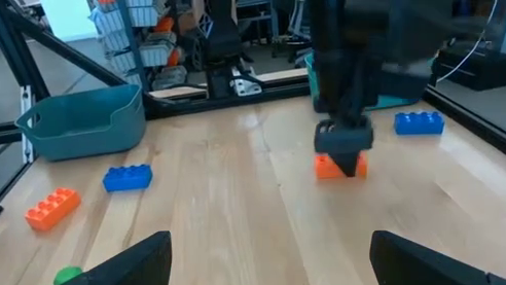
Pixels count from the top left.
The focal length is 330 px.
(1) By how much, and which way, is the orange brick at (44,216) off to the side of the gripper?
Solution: left by 25.4 cm
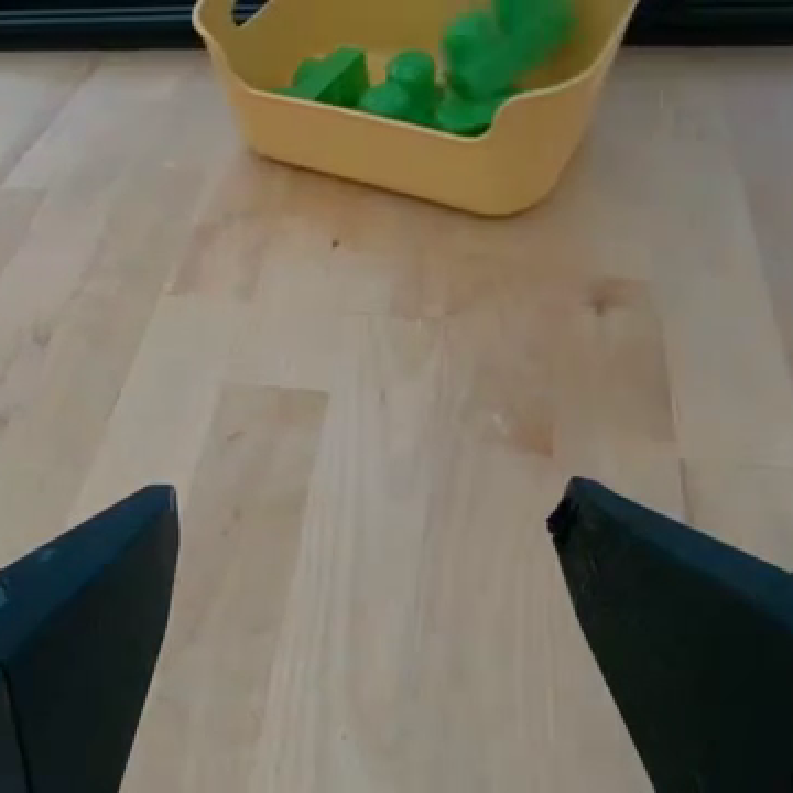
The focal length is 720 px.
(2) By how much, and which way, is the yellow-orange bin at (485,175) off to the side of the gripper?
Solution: right by 7.5 cm
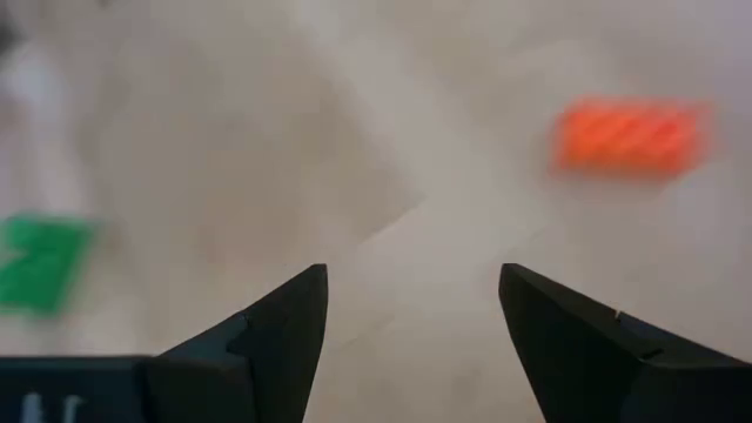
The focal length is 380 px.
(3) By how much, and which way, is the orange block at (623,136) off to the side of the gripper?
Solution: right by 11.5 cm
